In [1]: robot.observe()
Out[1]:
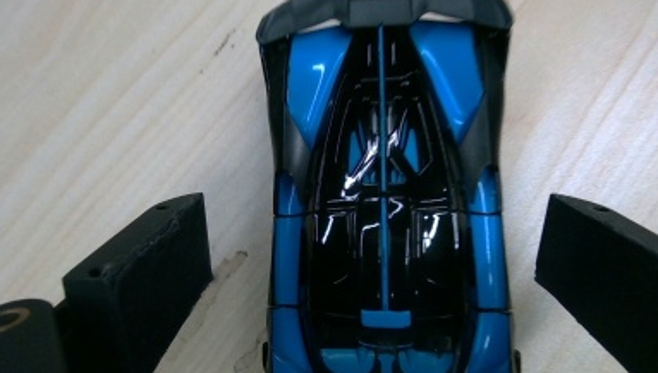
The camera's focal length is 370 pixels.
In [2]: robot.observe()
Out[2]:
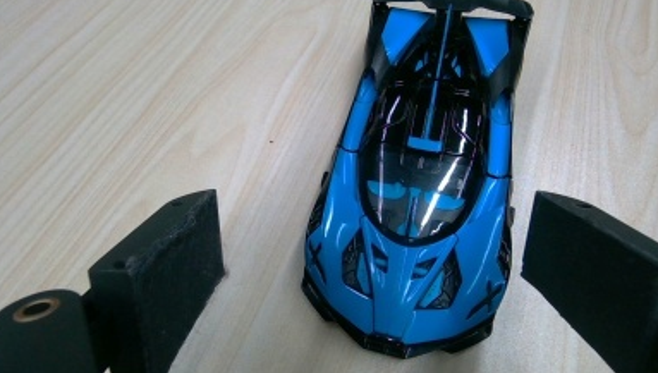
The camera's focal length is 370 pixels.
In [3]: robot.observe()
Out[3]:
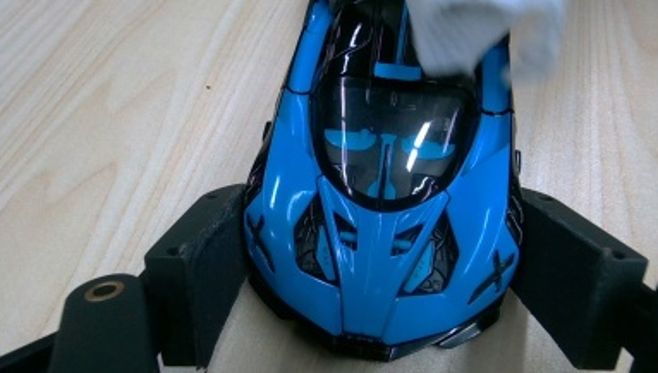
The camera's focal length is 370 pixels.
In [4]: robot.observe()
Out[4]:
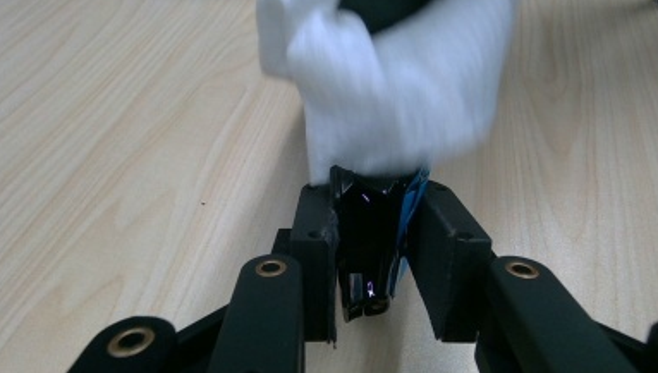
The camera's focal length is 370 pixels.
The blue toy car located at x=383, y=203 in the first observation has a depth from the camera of 9.1cm.
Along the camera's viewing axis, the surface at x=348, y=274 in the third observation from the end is 12.3cm out.
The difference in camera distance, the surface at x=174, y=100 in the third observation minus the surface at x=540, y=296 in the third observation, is 6.1cm.
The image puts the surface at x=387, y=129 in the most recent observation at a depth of 8.4cm.
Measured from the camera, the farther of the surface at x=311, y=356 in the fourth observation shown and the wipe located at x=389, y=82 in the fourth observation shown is the surface at x=311, y=356 in the fourth observation shown.
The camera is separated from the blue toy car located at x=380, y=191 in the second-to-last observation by 8.0cm.
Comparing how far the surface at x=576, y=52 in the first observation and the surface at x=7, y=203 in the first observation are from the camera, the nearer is the surface at x=576, y=52 in the first observation.
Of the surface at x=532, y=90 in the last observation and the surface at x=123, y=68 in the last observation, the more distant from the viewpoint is the surface at x=123, y=68 in the last observation.
